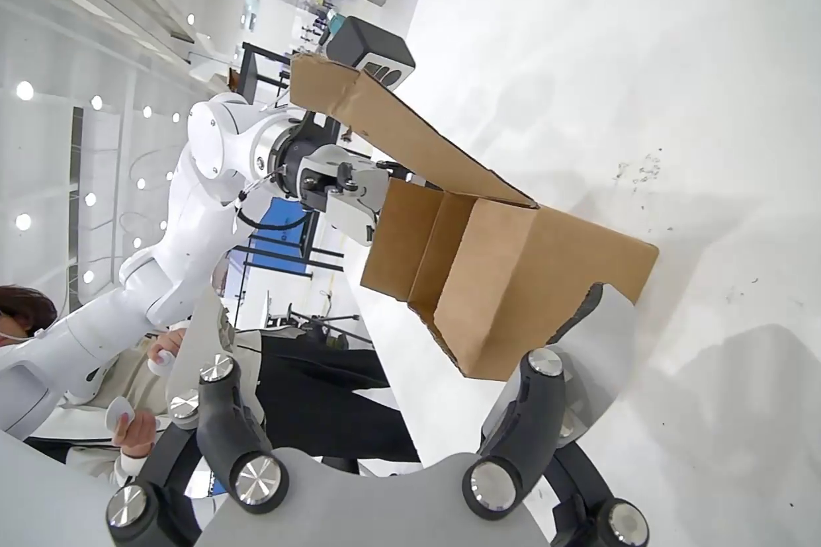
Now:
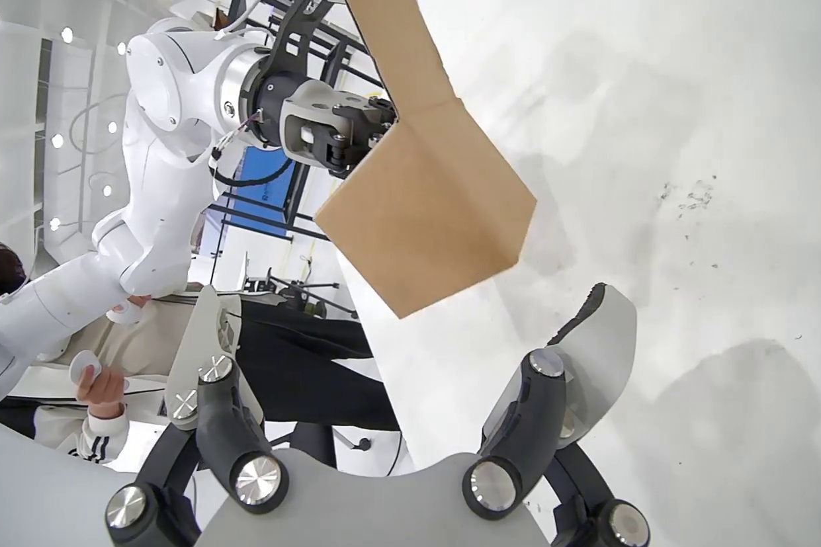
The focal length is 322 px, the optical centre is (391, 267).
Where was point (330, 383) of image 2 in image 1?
[352, 415]
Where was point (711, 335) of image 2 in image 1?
[674, 294]
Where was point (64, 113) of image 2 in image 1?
[96, 173]
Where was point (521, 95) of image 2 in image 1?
[495, 109]
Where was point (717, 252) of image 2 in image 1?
[670, 216]
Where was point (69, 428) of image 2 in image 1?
[100, 468]
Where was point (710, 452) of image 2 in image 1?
[689, 409]
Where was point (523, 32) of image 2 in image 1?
[493, 54]
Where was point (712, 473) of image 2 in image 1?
[694, 431]
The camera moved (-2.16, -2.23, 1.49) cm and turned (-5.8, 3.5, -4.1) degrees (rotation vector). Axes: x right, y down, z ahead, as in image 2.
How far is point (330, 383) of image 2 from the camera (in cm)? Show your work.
In image 1: (352, 415)
Lens distortion: small
Without the rotation = (352, 415) rotated by (5.8, -3.5, 4.1) degrees = (325, 375)
Disparity in y = 375 - 383 = -8 px, too small to triangulate
Depth by eye ≈ 92.3 cm
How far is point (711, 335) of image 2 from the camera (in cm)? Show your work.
In image 1: (674, 294)
Lens distortion: too large to triangulate
Depth by eye ≈ 12.8 cm
